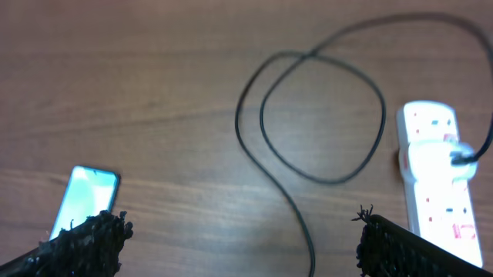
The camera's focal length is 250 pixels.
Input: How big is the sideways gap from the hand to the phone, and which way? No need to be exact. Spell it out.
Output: twenty-two centimetres left
